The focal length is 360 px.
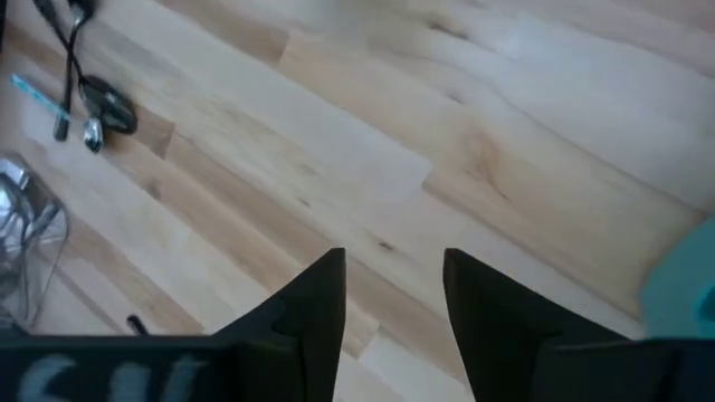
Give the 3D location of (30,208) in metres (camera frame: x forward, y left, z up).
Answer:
(0.449, 0.419, -0.005)

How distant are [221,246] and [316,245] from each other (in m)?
0.105

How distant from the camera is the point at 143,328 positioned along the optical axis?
0.409 meters

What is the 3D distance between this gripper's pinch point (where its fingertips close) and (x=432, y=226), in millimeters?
157

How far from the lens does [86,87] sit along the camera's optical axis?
35.9 cm

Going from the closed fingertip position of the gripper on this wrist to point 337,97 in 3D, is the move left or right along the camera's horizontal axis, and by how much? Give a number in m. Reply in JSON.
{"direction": "left", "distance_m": 0.030}

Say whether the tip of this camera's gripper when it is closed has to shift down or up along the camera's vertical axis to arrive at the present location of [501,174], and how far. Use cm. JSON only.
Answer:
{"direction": "up", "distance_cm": 3.8}

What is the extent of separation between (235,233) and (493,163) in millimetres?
233

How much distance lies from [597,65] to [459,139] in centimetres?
8.8

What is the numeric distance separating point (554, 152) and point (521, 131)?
24 mm

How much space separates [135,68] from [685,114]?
0.441 meters

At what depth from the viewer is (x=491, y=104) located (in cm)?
23.4

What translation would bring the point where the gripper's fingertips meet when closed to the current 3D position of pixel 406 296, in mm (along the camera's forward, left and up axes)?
(167, -22, -52)

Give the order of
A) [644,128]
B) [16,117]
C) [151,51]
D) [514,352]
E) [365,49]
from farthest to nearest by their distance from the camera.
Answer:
[16,117] → [151,51] → [365,49] → [644,128] → [514,352]

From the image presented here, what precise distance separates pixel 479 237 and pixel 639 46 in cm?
14.2

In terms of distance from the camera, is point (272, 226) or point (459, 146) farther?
point (272, 226)

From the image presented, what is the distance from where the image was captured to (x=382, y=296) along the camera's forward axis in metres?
0.284

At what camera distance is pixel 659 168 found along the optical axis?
20.4 centimetres

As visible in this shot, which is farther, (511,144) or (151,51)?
(151,51)

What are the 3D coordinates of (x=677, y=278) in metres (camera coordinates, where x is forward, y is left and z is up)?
(0.177, -0.156, -0.037)

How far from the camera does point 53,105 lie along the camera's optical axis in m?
0.406

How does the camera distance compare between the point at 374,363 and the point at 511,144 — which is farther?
the point at 374,363

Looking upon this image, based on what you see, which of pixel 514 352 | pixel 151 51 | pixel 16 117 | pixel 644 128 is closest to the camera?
pixel 514 352

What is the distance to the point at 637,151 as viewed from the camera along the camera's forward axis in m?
0.207

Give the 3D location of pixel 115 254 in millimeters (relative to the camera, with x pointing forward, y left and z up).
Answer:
(410, 284, -57)

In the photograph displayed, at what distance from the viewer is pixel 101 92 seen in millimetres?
358

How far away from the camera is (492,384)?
75 mm
